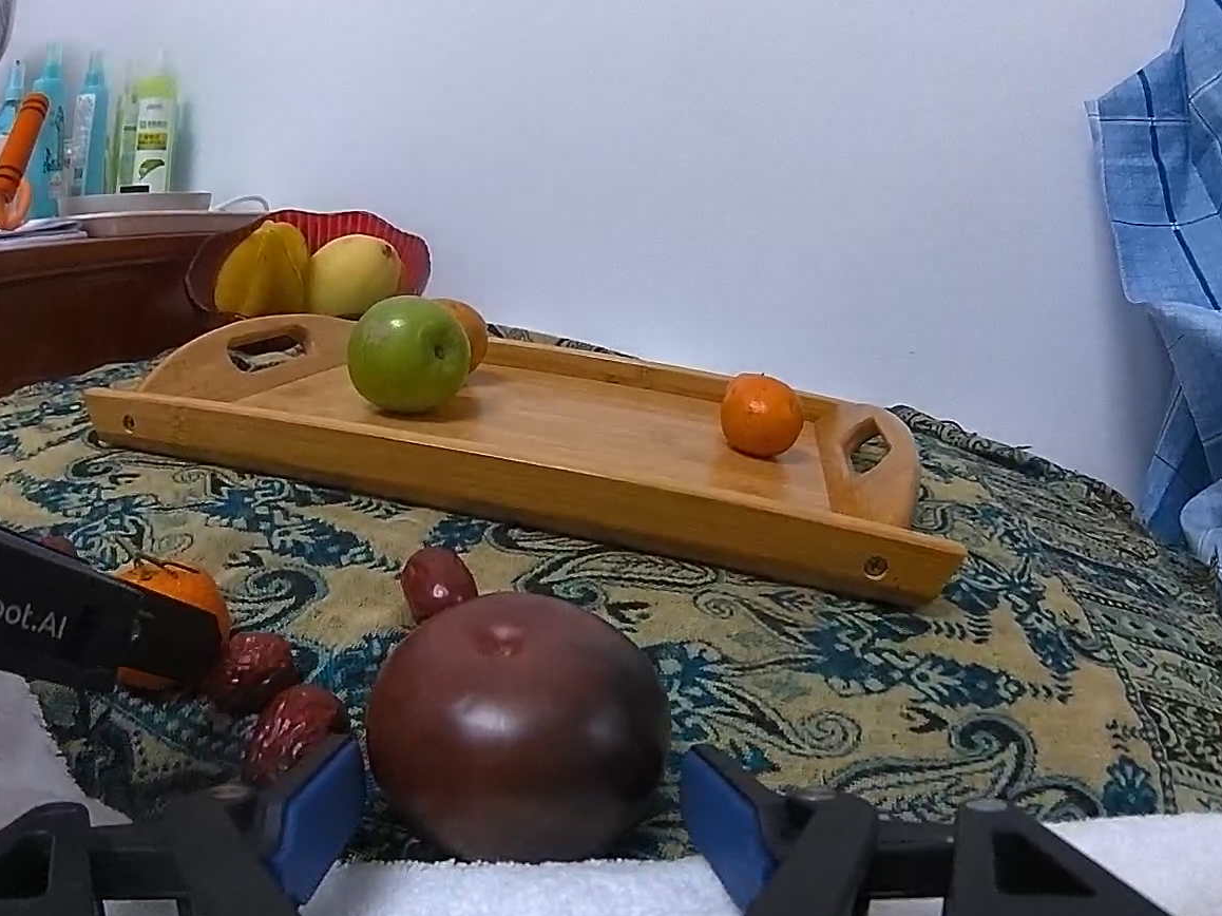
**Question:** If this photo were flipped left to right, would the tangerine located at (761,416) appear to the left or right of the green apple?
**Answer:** Left.

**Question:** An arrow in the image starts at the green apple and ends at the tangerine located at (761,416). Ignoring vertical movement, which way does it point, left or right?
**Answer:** Right.

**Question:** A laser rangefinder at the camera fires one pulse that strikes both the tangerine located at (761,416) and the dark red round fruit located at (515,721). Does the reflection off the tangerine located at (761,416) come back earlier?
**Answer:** No.

